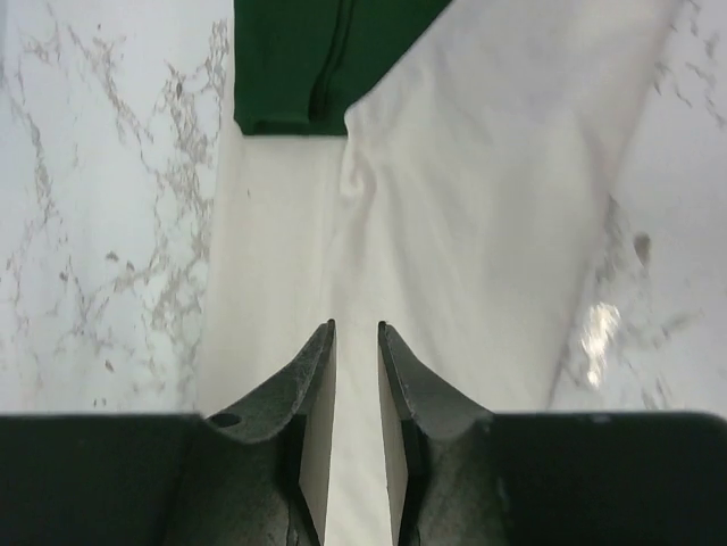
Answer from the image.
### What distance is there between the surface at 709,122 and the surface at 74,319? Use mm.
449 millimeters

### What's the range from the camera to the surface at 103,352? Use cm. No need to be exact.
36 centimeters

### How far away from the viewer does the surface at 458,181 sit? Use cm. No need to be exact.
24 centimeters

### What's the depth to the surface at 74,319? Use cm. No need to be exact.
37 centimeters

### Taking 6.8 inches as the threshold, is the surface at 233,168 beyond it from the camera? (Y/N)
Y

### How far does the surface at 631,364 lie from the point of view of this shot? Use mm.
221 millimeters

